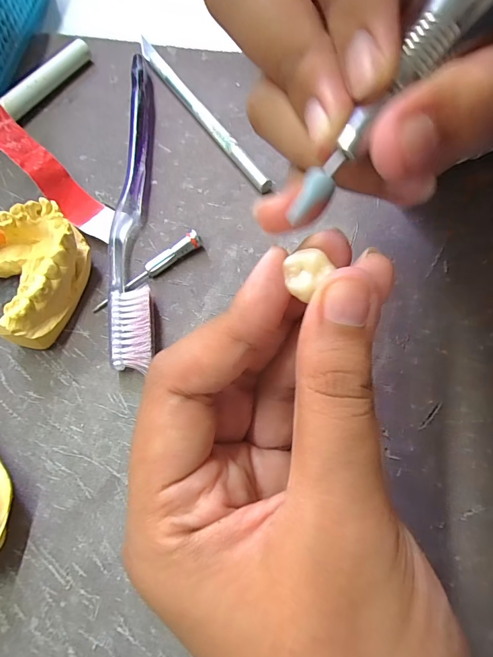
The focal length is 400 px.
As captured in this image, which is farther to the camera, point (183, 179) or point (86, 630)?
point (183, 179)

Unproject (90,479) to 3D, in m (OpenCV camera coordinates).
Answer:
(-0.062, 0.060, 0.159)

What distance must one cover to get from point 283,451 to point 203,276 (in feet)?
0.34

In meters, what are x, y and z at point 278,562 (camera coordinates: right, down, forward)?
(0.006, 0.047, 0.082)

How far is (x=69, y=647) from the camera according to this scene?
0.14 m

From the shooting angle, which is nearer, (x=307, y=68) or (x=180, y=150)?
(x=307, y=68)

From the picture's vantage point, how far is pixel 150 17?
12.41 inches

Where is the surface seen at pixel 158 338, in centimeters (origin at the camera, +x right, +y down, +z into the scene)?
(-4.0, 0.5, 18.2)

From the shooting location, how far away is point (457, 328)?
18.5cm

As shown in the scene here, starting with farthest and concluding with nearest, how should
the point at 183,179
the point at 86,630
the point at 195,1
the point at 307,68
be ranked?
the point at 195,1, the point at 183,179, the point at 86,630, the point at 307,68

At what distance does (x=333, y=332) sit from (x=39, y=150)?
0.18 m

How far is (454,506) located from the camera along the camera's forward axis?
158 millimetres

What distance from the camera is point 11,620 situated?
0.466 feet

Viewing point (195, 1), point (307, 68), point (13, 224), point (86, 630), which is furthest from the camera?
point (195, 1)

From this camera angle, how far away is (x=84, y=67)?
0.24 m

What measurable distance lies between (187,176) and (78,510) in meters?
0.17

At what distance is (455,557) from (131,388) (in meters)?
0.14

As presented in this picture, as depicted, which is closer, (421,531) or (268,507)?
(268,507)

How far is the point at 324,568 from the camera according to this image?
0.251ft

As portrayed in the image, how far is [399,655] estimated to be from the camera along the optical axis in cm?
7.2

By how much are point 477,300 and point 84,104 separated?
0.24 metres

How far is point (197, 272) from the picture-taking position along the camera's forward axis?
19.4 centimetres

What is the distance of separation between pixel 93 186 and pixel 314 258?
0.542ft
